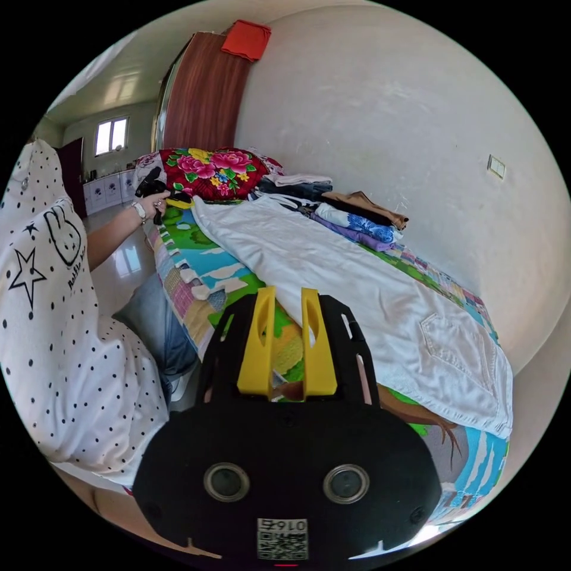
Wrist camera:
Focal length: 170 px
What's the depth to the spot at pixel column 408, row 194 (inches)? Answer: Roughly 33.7 inches from the viewpoint.
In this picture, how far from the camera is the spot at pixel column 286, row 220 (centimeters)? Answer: Maybe 77.0 centimeters.
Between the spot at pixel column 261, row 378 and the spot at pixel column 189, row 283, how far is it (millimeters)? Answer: It comes to 372 millimeters.
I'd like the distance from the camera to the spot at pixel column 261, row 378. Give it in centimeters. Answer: Somewhere near 6.3 centimeters.
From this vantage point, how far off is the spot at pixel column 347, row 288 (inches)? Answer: I'd say 15.3 inches.
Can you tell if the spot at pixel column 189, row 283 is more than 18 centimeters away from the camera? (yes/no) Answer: Yes
